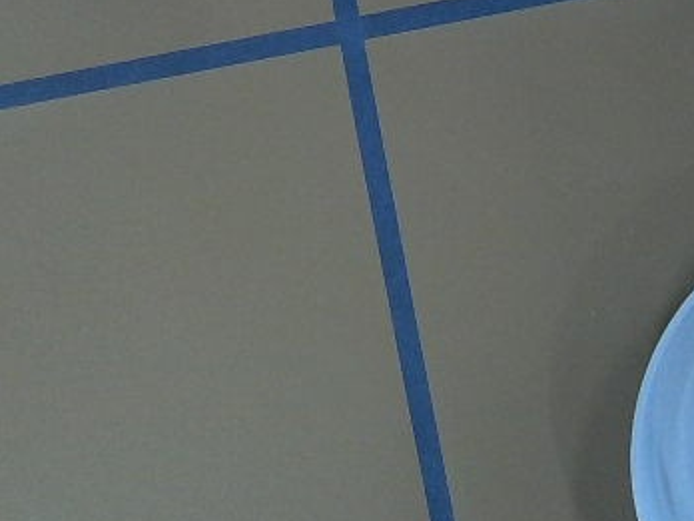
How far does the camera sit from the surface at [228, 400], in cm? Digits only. 39.1
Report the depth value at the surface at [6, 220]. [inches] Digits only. 15.3
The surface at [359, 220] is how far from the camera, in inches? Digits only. 15.0
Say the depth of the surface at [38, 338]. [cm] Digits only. 39.3
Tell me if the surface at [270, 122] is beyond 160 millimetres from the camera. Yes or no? yes
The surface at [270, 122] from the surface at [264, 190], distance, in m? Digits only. 0.028
